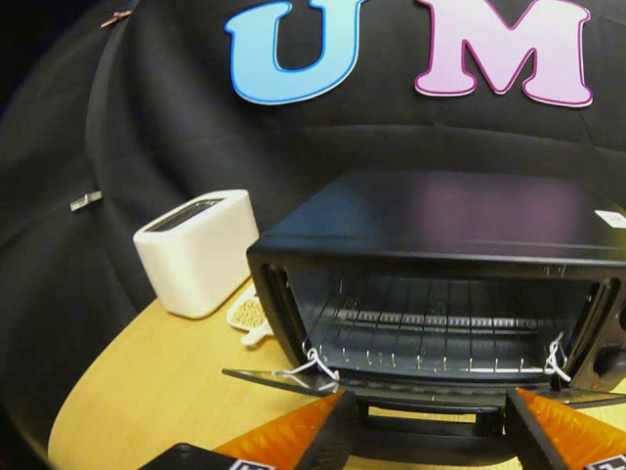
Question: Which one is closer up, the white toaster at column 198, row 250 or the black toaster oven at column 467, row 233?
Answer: the black toaster oven

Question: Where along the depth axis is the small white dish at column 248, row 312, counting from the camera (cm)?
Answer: 43.7 centimeters

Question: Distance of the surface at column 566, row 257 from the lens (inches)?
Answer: 5.7 inches

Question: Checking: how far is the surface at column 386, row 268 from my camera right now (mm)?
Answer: 186 millimeters

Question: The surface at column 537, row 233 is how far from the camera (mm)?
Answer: 176 millimeters

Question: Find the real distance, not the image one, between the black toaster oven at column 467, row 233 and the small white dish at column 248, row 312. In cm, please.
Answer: 33.6 centimeters

